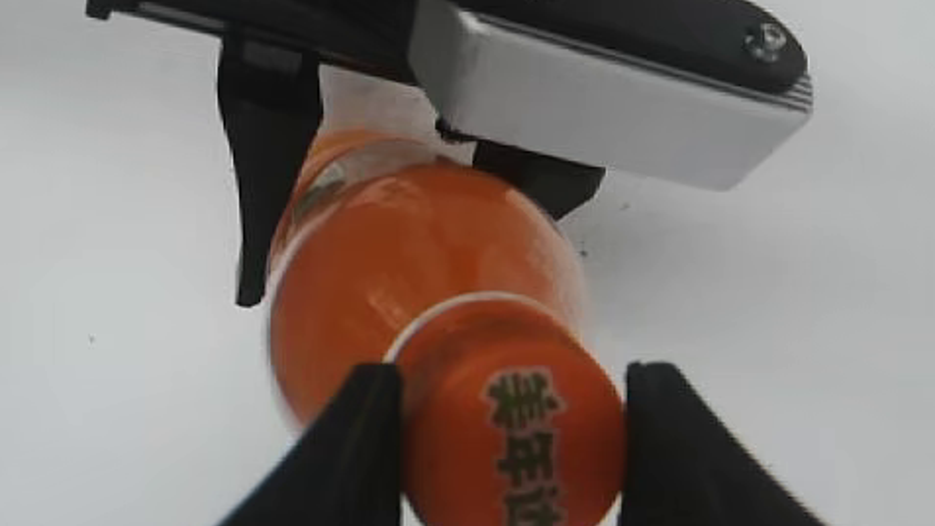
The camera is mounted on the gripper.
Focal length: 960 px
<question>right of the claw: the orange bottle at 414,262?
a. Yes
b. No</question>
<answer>b. No</answer>
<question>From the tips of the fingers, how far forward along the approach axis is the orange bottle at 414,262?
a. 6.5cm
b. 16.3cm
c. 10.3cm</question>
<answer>a. 6.5cm</answer>
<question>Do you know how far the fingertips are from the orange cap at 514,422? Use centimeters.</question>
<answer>0.3cm</answer>
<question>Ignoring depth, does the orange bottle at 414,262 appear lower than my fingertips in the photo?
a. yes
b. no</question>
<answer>b. no</answer>
